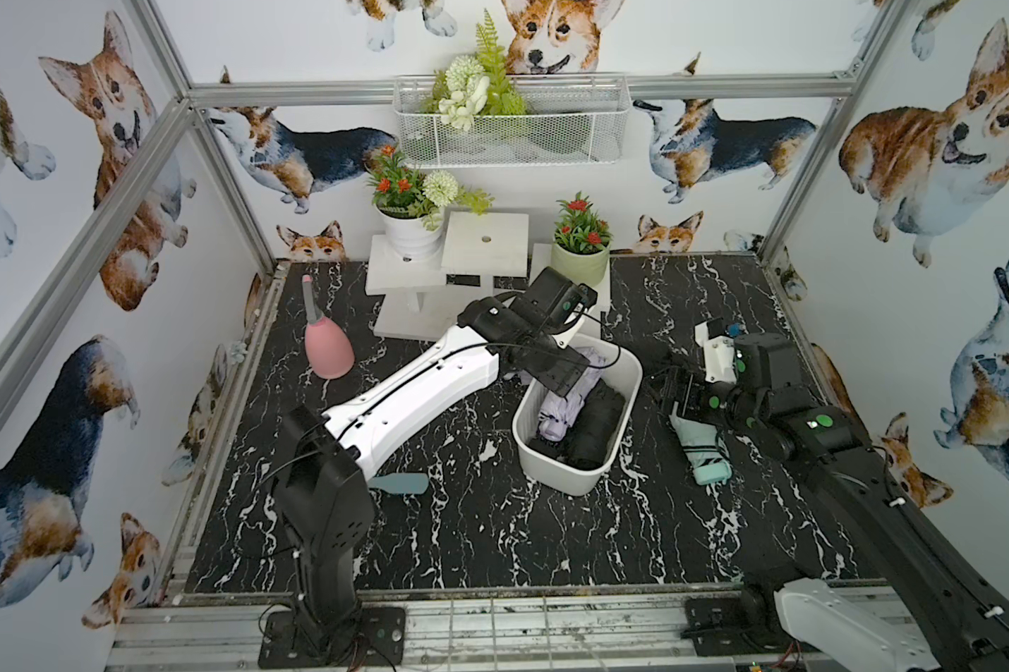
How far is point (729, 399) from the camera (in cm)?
66.9
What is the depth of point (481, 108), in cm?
81.0
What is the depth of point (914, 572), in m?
0.450
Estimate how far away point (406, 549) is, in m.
0.834
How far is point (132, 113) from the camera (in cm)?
82.0
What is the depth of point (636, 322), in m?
1.138
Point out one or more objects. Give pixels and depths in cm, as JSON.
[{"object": "mint green folded umbrella", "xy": [701, 443], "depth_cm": 90.1}, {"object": "white pot red flowers", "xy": [409, 210], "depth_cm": 90.5}, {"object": "pink bulb squeeze bottle", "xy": [330, 354], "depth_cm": 99.8}, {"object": "green fern white flowers", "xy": [470, 86], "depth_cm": 80.7}]
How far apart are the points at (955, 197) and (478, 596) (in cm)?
93.8
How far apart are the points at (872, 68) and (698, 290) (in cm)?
50.6
